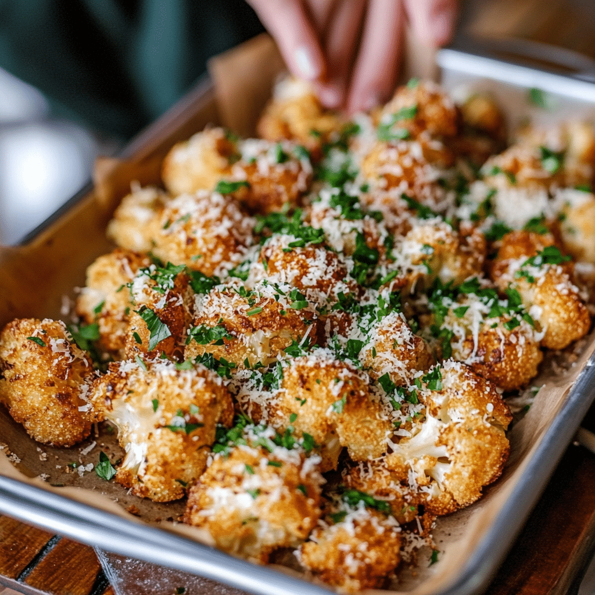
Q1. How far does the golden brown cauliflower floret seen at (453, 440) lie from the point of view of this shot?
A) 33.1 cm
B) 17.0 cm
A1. A

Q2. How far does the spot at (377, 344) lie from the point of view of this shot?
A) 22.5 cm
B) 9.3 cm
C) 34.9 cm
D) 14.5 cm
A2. C

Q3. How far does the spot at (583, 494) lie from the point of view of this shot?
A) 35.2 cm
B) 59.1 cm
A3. A

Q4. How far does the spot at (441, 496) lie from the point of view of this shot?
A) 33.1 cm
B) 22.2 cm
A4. A

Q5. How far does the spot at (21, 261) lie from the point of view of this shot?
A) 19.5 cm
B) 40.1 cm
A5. B

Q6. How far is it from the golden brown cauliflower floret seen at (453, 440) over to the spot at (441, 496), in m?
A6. 0.019 m

